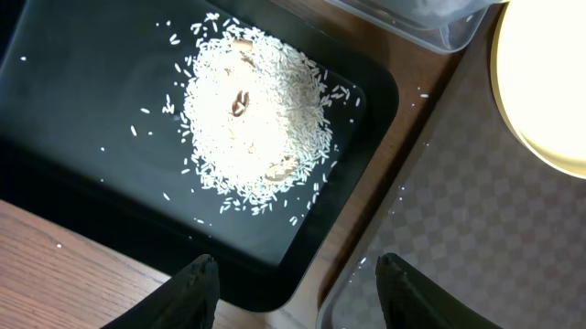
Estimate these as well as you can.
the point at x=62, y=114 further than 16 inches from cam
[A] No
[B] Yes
A
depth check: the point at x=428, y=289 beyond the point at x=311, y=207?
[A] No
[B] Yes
A
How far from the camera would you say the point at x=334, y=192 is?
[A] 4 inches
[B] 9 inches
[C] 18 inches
B
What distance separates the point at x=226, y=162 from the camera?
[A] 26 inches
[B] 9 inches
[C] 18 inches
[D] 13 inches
B
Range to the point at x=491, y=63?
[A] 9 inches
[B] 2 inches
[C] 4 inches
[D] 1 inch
A
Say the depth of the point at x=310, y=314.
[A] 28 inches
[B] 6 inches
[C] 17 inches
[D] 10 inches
D
